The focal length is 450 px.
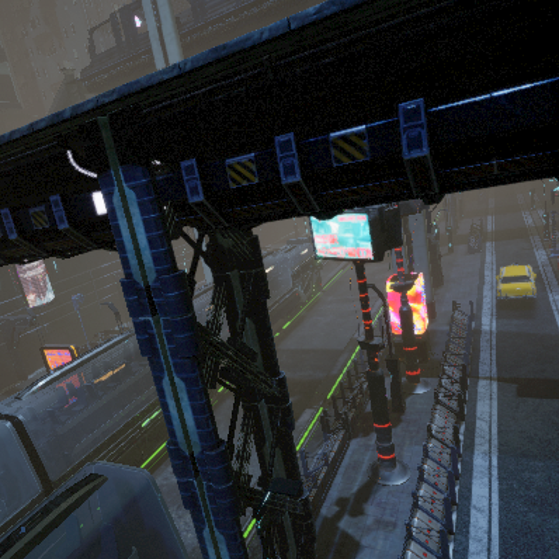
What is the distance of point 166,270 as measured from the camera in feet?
21.3

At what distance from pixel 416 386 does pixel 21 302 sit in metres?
28.0

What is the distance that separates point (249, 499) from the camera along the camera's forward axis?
26.9 feet

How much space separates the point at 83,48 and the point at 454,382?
63.3 meters

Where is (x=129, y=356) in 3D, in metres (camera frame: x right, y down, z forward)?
(-7.30, 3.71, 20.78)

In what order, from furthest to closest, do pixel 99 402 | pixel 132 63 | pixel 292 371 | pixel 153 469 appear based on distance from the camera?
pixel 132 63 > pixel 292 371 > pixel 153 469 > pixel 99 402

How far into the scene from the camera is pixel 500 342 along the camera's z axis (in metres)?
24.7

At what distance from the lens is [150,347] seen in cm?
700

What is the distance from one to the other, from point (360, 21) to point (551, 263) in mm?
36906

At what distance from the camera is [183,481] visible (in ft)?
24.8

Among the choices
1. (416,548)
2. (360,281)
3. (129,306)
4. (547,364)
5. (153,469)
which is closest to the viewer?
(129,306)

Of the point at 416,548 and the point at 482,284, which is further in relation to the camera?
the point at 482,284

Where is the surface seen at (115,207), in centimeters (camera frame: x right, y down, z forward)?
(-246, -106, 646)

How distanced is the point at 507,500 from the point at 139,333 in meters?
12.9

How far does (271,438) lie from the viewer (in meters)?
9.90

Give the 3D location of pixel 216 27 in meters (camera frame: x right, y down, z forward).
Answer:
(-4.37, -16.66, 30.31)

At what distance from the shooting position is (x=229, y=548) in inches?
301

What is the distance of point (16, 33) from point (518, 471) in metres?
78.6

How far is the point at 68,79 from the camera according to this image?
1407 inches

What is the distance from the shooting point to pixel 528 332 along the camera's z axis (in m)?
25.4

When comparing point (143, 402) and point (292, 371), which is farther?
point (292, 371)

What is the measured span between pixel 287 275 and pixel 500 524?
24.2 meters
